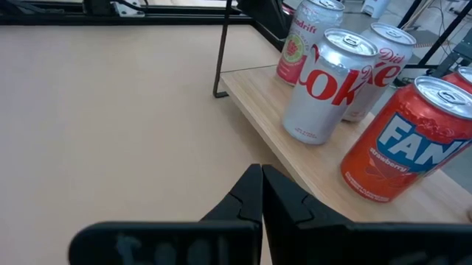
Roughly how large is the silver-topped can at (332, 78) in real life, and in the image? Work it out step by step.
Actual size ~ 12.8 cm
Edges: (301, 140), (355, 34)
Size in pixels = sqrt((355 - 301)**2 + (140 - 34)**2) = 119 px
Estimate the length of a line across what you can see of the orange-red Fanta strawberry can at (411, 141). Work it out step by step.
Actual size ~ 12.5 cm
Edges: (367, 198), (456, 86)
Size in pixels = sqrt((456 - 367)**2 + (198 - 86)**2) = 143 px
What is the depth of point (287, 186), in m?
0.081
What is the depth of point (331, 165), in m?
0.279
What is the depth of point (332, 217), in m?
0.061
